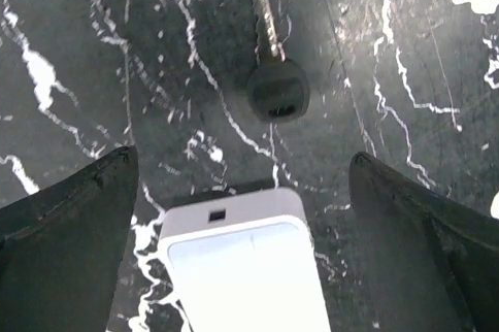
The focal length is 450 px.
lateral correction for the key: right: 1.6 cm
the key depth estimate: 19.2 cm
